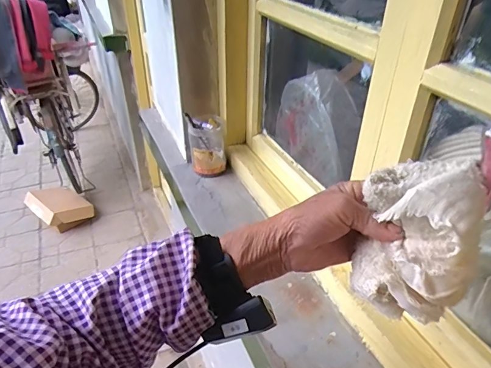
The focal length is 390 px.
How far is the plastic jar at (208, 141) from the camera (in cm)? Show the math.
Edge pixels: (183, 112), (224, 172)
Physical size ≈ 17.0 cm
Size in the image = √((224 − 183)² + (172 − 112)²) = 73 px
Distance from the camera = focal length × physical size / size in the image = 390 × 17.0 / 73 = 90.8 cm
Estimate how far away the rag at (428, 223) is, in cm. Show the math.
Edge pixels: (425, 160), (425, 324)
Physical size ≈ 14.1 cm
Size in the image = 324 − 160 = 164 px
Distance from the camera = focal length × physical size / size in the image = 390 × 14.1 / 164 = 33.5 cm
